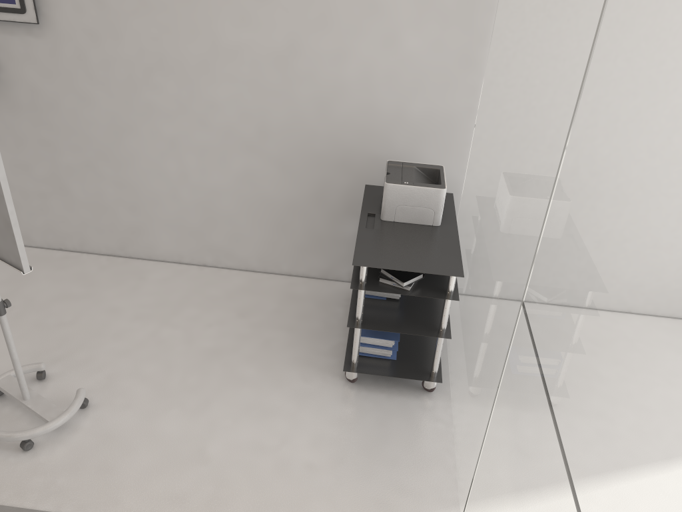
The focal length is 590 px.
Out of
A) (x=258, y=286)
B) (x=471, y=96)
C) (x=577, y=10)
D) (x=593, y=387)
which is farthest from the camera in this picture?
(x=258, y=286)

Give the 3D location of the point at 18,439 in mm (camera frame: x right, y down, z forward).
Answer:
(-1576, 896, 2884)

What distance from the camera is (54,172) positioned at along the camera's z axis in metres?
4.16

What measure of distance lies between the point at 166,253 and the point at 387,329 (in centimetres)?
202

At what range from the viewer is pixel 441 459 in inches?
120

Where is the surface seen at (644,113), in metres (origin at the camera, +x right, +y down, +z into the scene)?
(0.64, -0.30, 1.25)

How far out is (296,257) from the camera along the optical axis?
4320 millimetres

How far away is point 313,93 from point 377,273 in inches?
49.6

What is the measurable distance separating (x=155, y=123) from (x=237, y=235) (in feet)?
3.10

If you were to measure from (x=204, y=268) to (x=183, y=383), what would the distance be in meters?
1.21

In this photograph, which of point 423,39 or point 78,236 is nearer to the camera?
point 423,39

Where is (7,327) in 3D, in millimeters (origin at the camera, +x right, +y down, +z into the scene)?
(-1599, 343, 2833)

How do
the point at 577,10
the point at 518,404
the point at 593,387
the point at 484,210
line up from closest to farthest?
the point at 593,387, the point at 577,10, the point at 518,404, the point at 484,210

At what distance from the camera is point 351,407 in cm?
332

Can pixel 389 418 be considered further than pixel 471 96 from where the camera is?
No

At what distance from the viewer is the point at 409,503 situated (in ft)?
9.25

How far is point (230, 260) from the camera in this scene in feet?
14.4

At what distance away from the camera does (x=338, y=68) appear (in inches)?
141

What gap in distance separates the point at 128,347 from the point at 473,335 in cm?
209

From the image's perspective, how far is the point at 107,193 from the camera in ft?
13.8

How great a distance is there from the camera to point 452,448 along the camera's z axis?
3121mm

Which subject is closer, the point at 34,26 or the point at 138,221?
the point at 34,26

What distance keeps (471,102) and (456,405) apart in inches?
70.8
